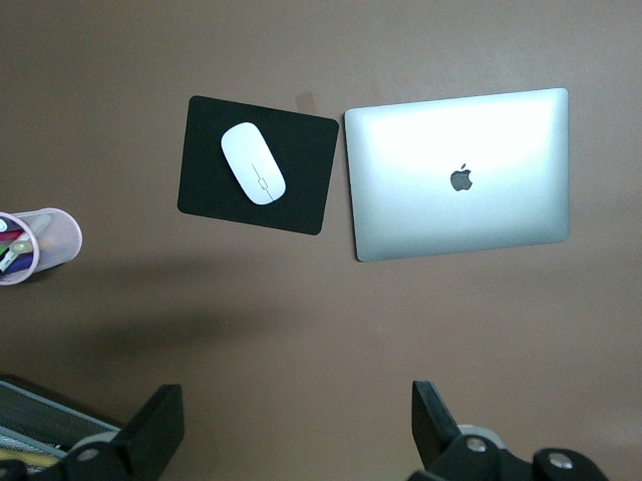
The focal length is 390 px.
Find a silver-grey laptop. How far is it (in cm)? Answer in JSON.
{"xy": [455, 174], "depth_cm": 53.4}
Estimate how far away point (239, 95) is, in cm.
52.3
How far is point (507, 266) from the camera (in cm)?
56.2
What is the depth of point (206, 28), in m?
0.508
